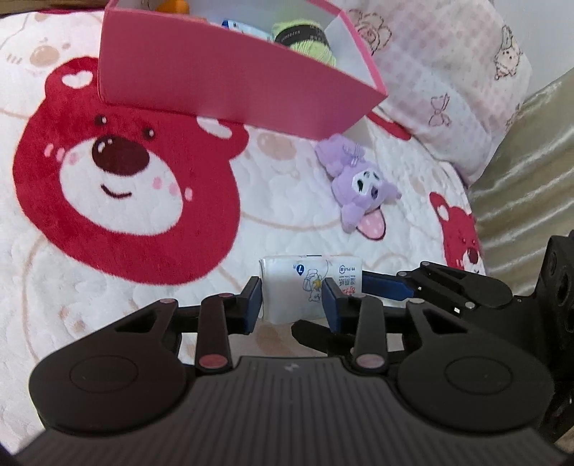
The spot at pixel (74, 121) or the spot at pixel (489, 115), farther from camera? Answer in a sentence.

When the spot at pixel (74, 121) and the spot at pixel (489, 115) are compared by camera distance, the farther is the spot at pixel (489, 115).

Work out how far the spot at pixel (340, 127) is from the spot at pixel (446, 53). (Unit: centimetres) Answer in a sentence.

The real-world distance between the spot at pixel (340, 127) and the spot at pixel (446, 53) is approximately 31.1 centimeters.

Please tell me the depth of the spot at pixel (340, 127) as seen from the camera. (Unit: centimetres) Answer in a sentence.

The depth of the spot at pixel (340, 127) is 30.4 centimeters.

I want to know how far the spot at pixel (65, 265) is from the camera. (Unit: centimetres) Answer in a sentence.

The z-distance from the camera to the spot at pixel (65, 265) is 13.4 centimeters.

